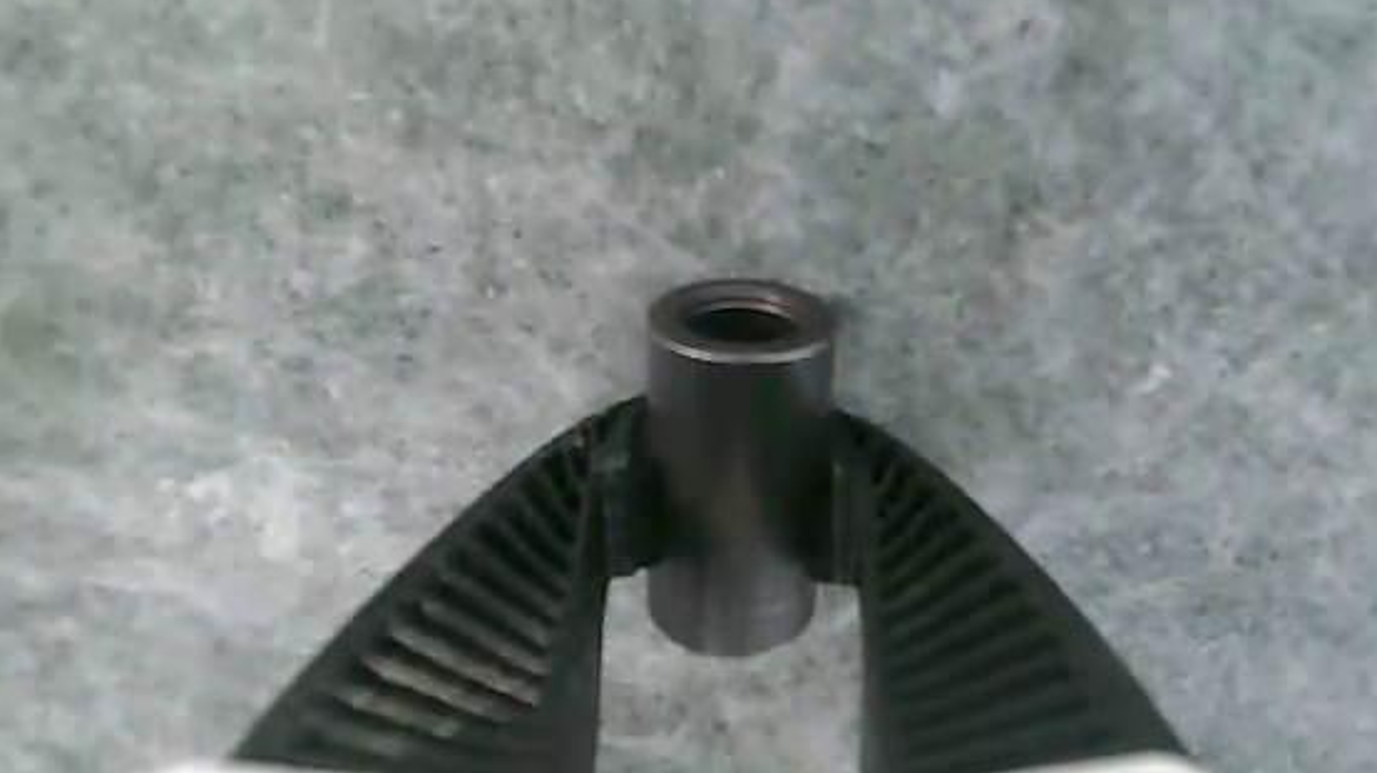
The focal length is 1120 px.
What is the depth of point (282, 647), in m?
0.133
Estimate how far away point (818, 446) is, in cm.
11.3
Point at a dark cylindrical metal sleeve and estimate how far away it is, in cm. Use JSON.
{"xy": [736, 346], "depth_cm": 10.6}
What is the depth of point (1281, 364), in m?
0.124
